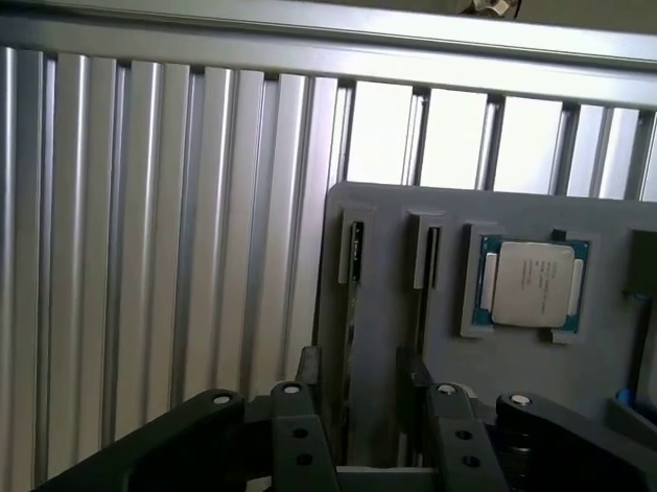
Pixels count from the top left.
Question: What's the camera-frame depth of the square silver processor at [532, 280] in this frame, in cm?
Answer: around 20.3 centimeters

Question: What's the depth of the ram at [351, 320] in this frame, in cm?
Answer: around 21.2 centimeters

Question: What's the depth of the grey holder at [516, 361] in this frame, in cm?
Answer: around 22.2 centimeters

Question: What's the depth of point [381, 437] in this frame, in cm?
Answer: around 22.7 centimeters

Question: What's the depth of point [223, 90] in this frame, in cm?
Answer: around 22.2 centimeters

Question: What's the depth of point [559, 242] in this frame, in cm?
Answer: around 20.4 centimeters

